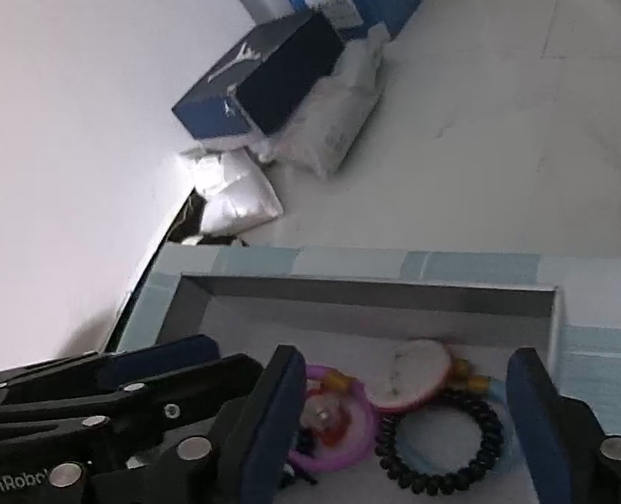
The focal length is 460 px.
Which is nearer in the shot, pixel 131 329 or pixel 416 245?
pixel 131 329

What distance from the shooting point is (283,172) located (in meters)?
1.070

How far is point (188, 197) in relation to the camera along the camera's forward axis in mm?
1112

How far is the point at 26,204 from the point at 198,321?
0.816m

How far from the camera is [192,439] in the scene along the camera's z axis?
8.3 centimetres

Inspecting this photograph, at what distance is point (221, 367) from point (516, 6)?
1217 mm

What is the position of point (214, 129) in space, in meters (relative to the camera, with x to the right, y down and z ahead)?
(-0.218, -0.264, 0.987)

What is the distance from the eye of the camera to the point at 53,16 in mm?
780

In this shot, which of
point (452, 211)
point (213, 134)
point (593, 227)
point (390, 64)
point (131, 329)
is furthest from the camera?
point (390, 64)

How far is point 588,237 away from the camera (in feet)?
2.002

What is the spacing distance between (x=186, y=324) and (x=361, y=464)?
111mm

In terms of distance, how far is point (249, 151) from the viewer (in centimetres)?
105.1

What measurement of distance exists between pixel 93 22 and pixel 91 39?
3.9 cm

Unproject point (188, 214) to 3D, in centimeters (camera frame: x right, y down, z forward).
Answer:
(-30.0, -8.8, 110.0)

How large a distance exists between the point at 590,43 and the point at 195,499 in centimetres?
108.7

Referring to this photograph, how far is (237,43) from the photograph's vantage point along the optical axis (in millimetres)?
1117

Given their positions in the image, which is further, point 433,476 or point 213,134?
point 213,134

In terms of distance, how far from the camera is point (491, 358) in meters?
0.180

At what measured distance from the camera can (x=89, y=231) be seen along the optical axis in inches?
37.46

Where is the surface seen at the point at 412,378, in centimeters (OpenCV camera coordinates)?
(4.1, 5.3, 18.3)

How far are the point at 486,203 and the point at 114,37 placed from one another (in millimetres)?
863

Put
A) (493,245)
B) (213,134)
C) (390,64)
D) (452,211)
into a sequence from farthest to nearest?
1. (390,64)
2. (213,134)
3. (452,211)
4. (493,245)
